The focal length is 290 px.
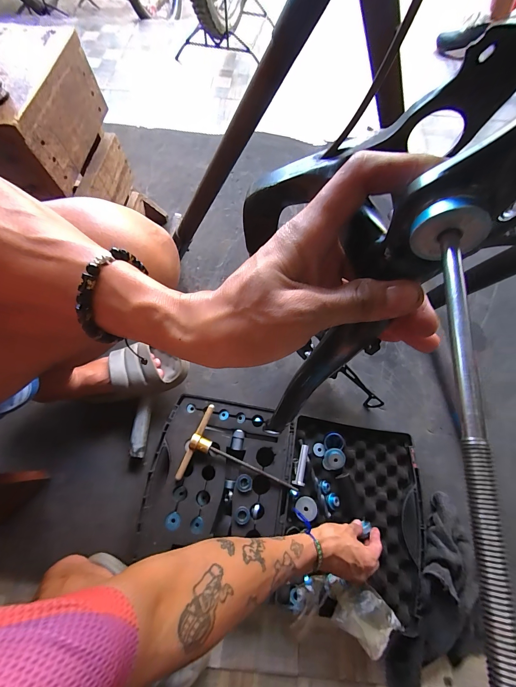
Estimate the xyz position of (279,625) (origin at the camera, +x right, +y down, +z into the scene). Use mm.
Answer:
(38, 490, 509)

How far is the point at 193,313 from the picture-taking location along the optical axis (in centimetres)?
17.4

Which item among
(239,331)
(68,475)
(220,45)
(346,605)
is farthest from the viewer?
(220,45)

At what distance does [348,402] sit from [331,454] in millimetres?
139

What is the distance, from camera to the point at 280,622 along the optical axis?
507 millimetres

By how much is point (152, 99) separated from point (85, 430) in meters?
1.309

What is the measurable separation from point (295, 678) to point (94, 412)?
61.4cm

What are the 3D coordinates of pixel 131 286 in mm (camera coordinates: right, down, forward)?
(-79, -36, 182)

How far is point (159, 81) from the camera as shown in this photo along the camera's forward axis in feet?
3.951

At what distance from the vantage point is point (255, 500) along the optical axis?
566 millimetres

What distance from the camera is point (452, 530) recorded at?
1.787 feet

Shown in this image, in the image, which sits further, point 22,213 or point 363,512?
point 363,512

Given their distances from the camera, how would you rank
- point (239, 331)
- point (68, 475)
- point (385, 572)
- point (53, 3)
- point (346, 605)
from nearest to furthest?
point (239, 331) → point (346, 605) → point (385, 572) → point (68, 475) → point (53, 3)

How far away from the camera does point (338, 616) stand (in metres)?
0.473

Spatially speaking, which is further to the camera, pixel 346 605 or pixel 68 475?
pixel 68 475

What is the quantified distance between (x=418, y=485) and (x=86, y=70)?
38.70 inches

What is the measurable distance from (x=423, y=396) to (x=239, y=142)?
2.164ft

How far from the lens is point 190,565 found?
0.299 m

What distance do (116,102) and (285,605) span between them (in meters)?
1.659

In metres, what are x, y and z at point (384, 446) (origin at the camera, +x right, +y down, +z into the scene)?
(0.270, 0.220, 0.623)

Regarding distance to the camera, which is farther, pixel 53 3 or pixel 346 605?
pixel 53 3

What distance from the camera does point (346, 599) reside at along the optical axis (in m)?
0.491

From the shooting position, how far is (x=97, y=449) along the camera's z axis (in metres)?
0.626
